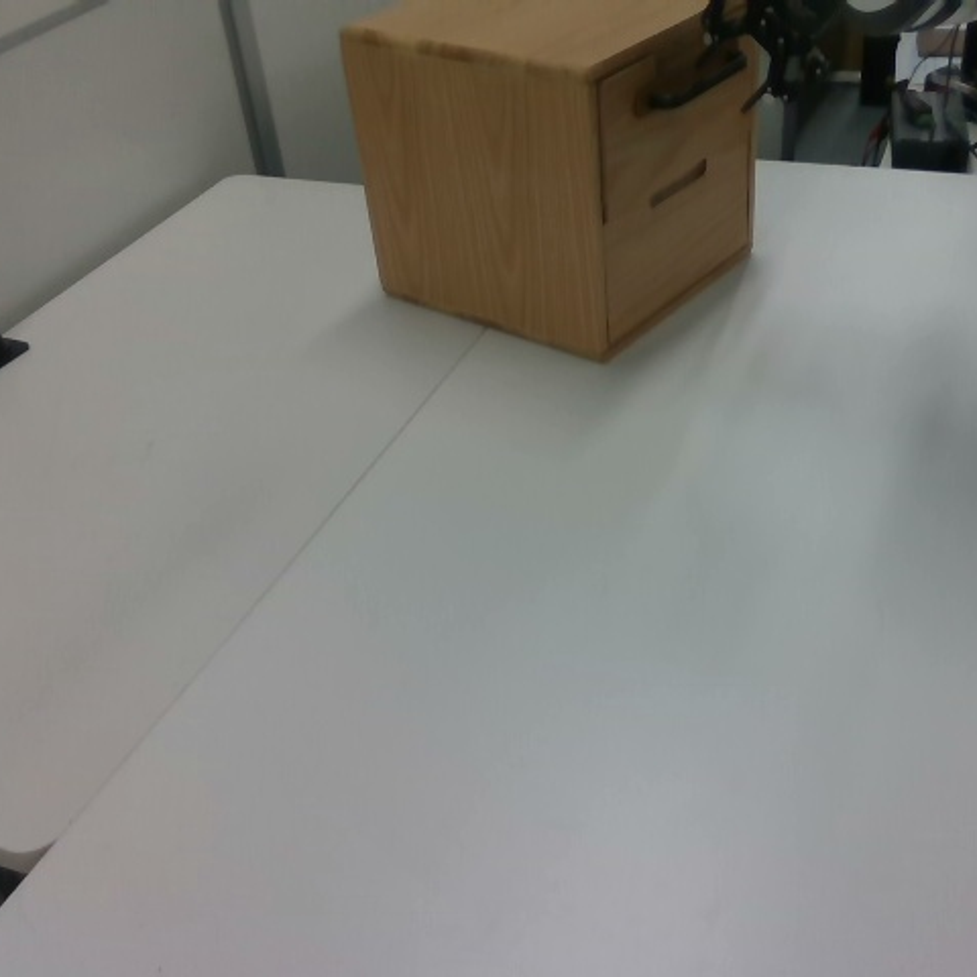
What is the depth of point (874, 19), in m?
1.054
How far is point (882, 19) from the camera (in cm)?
105.0
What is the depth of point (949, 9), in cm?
106.4
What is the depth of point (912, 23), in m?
1.052
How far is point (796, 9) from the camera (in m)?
1.210
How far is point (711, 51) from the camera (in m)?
1.314
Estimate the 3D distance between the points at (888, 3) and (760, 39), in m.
0.258
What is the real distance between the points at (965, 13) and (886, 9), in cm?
9.8
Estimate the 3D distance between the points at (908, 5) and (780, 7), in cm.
21.4
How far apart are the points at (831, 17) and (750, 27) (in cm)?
8.8
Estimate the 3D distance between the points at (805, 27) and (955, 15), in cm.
18.0
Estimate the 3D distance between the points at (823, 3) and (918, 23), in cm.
16.5
